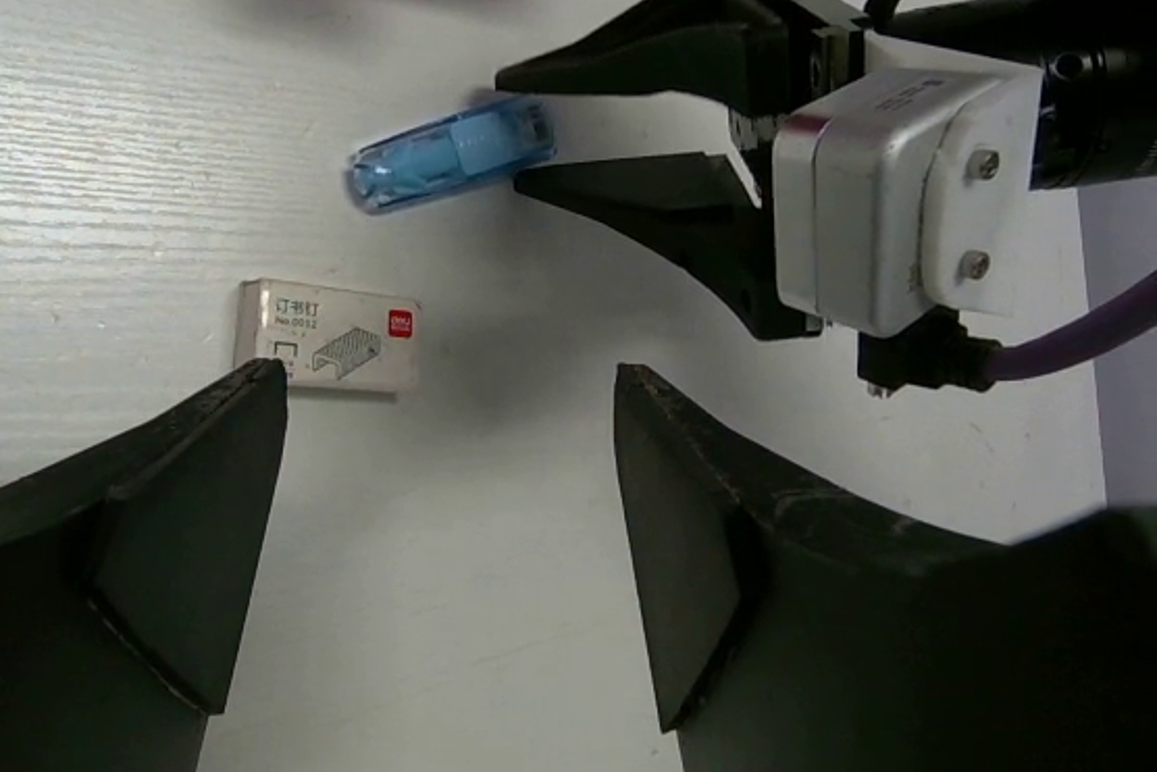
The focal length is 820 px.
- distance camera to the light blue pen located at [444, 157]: 274 mm
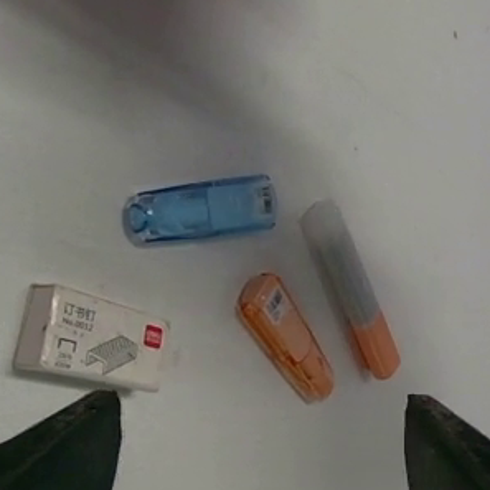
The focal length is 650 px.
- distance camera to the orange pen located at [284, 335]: 324 mm
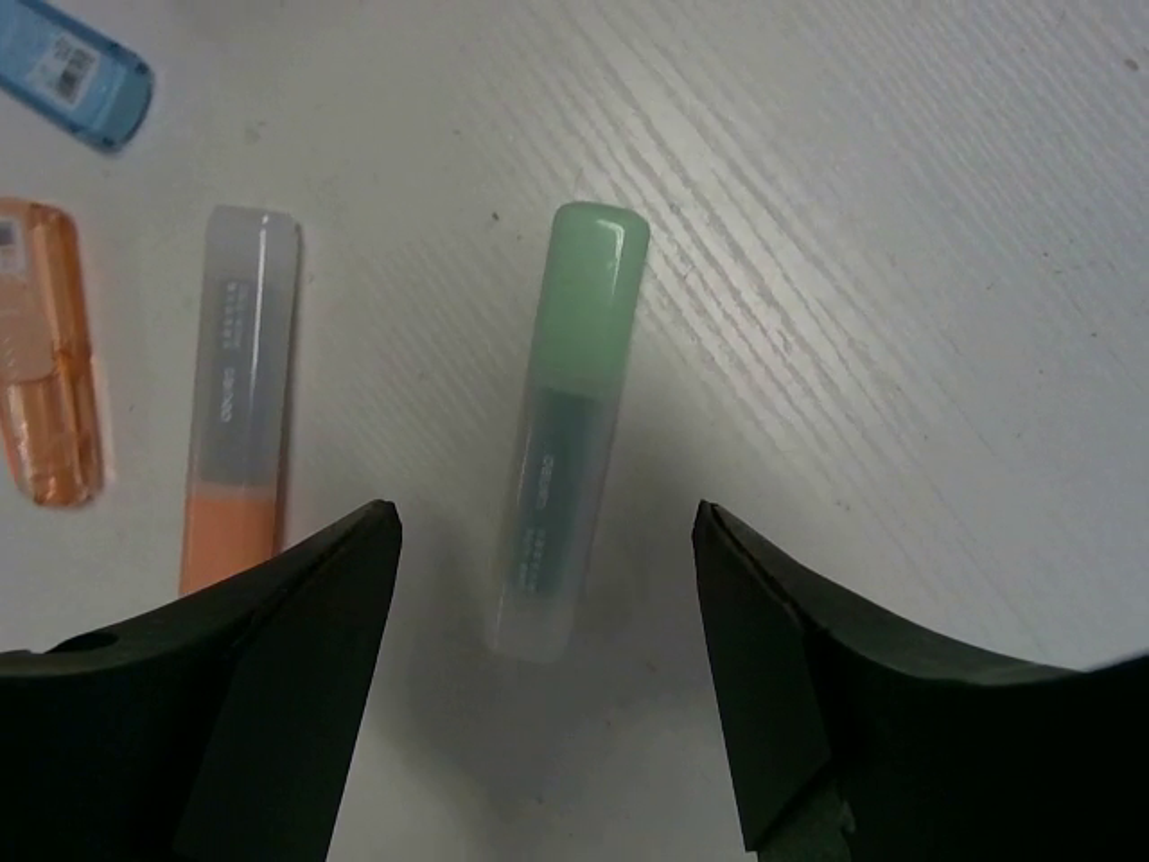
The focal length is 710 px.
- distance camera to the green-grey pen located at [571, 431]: 177 mm
